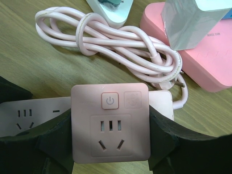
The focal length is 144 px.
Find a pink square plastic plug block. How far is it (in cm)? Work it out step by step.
Position in the image: (110, 108)
Edges: (109, 84), (111, 162)
Apparent span = sqrt((111 - 109)^2 + (162 - 84)^2) = 78 px
Physical span ≈ 5.5 cm
Distance from the camera = focal length * physical span / apparent span = 144 * 5.5 / 78 = 10.2 cm
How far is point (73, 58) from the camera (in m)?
0.173
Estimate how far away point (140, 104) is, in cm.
10.3
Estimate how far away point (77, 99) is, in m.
0.101
